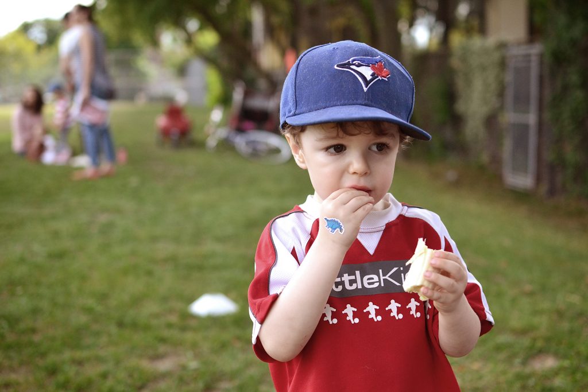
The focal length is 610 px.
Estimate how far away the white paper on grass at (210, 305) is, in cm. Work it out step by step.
Opposite edges: (188, 308), (237, 305)
True size: about 34.2 cm
Size in pixels = sqrt((237 - 188)^2 + (308 - 305)^2) = 49 px
Depth = focal length * true size / size in pixels = 610 * 34.2 / 49 = 425.8 cm
